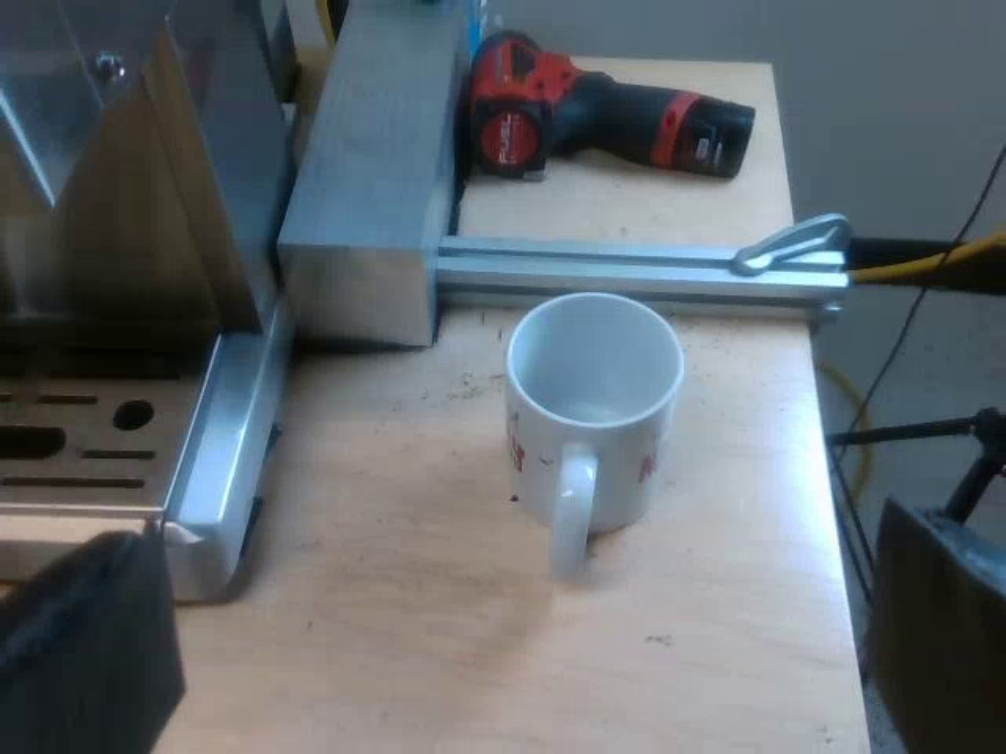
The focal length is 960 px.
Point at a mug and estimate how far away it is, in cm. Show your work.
Position in the image: (594, 409)
Opposite edges: (593, 292), (599, 533)
Size in pixels = sqrt((599 - 593)**2 + (533 - 292)**2) = 241 px
Real size ~ 12.0 cm
Depth = focal length * real size / size in pixels = 960 * 12.0 / 241 = 47.8 cm
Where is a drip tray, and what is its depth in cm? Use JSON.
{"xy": [95, 440], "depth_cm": 45.5}
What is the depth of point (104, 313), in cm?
50.2
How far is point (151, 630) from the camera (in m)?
0.098
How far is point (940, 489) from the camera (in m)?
1.463
